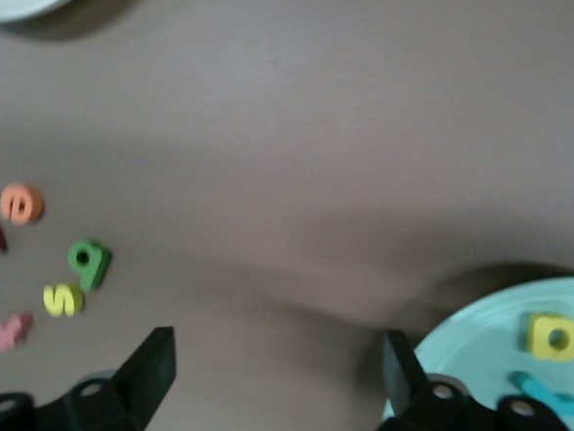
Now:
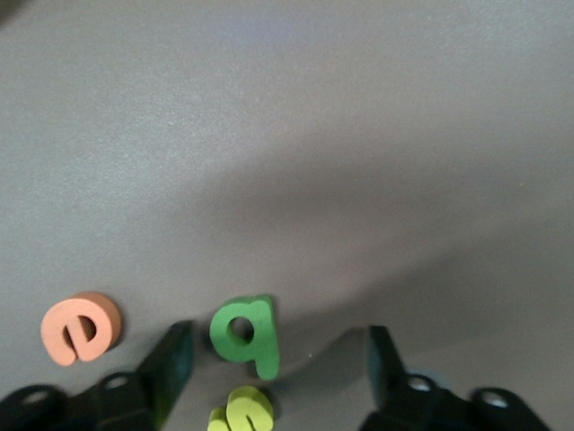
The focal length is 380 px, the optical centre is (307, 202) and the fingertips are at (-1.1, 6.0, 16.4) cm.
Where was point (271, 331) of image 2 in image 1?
[94, 268]
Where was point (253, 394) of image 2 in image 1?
[72, 289]
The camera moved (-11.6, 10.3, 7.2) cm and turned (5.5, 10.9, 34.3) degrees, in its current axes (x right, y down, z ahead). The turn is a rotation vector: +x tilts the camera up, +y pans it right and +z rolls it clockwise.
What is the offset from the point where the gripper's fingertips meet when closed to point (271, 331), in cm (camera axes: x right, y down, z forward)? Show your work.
Match in image 1: (94, 268)
Lens distortion: small
With the camera's turn undone = (94, 268) rotated by (-5.5, -10.9, -34.3) degrees = (83, 466)
Parallax in x = 83 − 271 = -188 px
Pixels from centre = 83 − 307 = -224 px
Depth = (focal length × move right − pixels from centre × move ahead) ÷ parallax = (380 × (-11.6) − (-224) × 7.2) ÷ (-188) = (-4408 − (-1612.8)) ÷ (-188) = -2795.2 ÷ (-188) = 14.9 cm
Right of the camera = (x − centre x) × depth ÷ focal length = (271 − 307) × 14.9 ÷ 380 = -1.4 cm
Down from the camera = (y − centre y) × depth ÷ focal length = (331 − 202) × 14.9 ÷ 380 = 5.1 cm
Offset = (right, down, depth) − fingertips = (-1.4, 5.1, 14.9) − (-1.1, 6.0, 16.4) = (-0.3, -0.9, -1.5) cm
If I closed now, would that point be between the fingertips? maybe
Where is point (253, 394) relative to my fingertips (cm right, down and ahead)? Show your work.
Match in image 1: (72, 289)
Lens distortion: small
With the camera's turn undone = (72, 289) rotated by (-5.5, -10.9, -34.3) degrees = (72, 505)
Parallax in x = 72 − 253 = -181 px
Pixels from centre = 72 − 307 = -235 px
Depth = (focal length × move right − pixels from centre × move ahead) ÷ parallax = (380 × (-11.6) − (-235) × 7.2) ÷ (-181) = (-4408 − (-1692)) ÷ (-181) = -2716 ÷ (-181) = 15.0 cm
Right of the camera = (x − centre x) × depth ÷ focal length = (253 − 307) × 15.0 ÷ 380 = -2.1 cm
Down from the camera = (y − centre y) × depth ÷ focal length = (394 − 202) × 15.0 ÷ 380 = 7.6 cm
Offset = (right, down, depth) − fingertips = (-2.1, 7.6, 15.0) − (-1.1, 6.0, 16.4) = (-1.0, 1.6, -1.4) cm
If I closed now, would that point be between the fingertips? maybe
